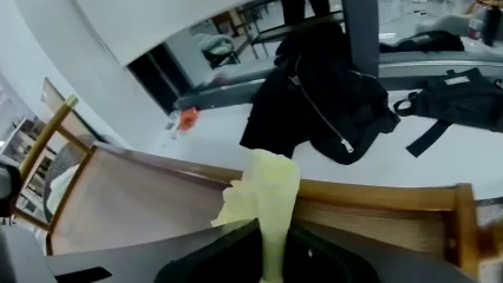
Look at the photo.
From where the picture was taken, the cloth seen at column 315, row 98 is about 45 cm away.
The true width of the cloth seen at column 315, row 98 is 36 cm.
